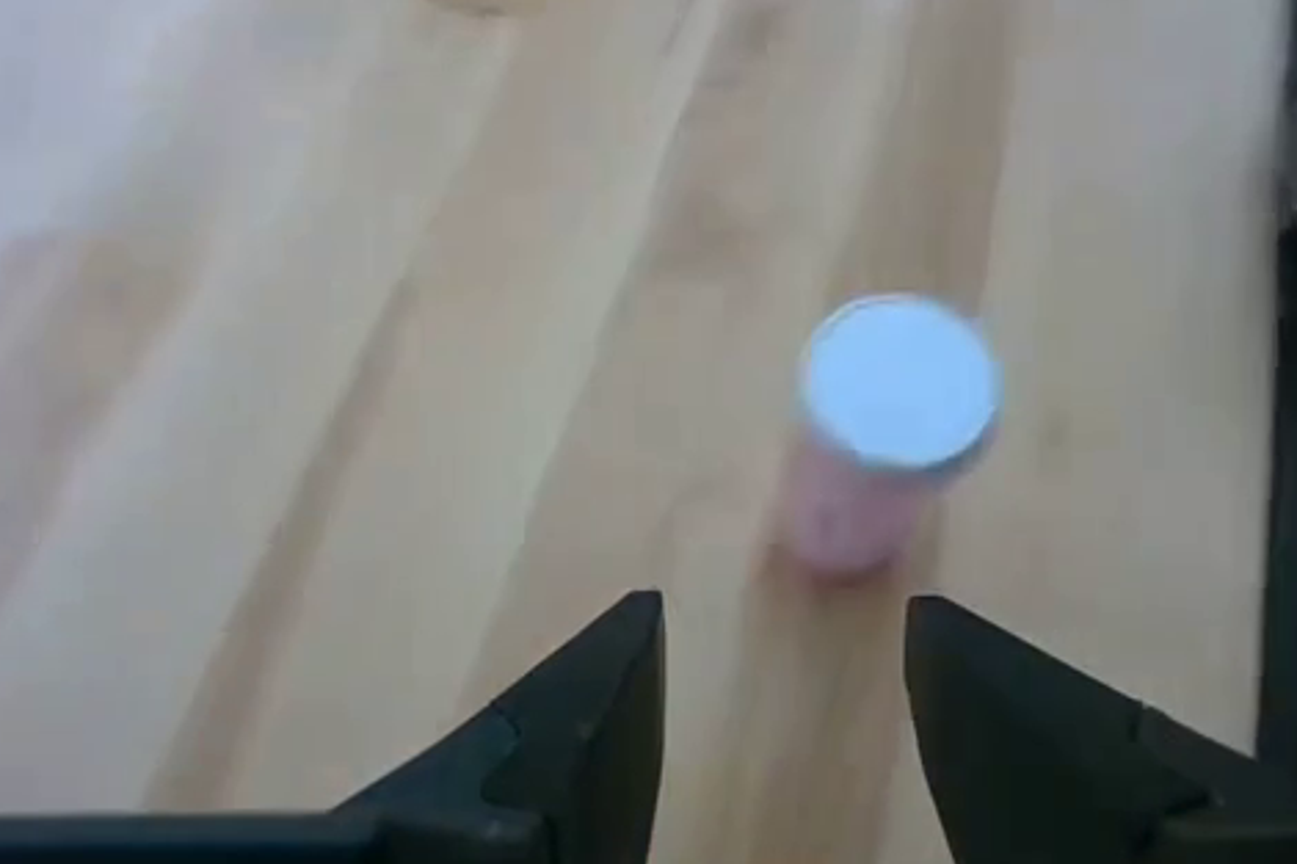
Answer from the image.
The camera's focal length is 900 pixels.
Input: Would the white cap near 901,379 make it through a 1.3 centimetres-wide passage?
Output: Nope.
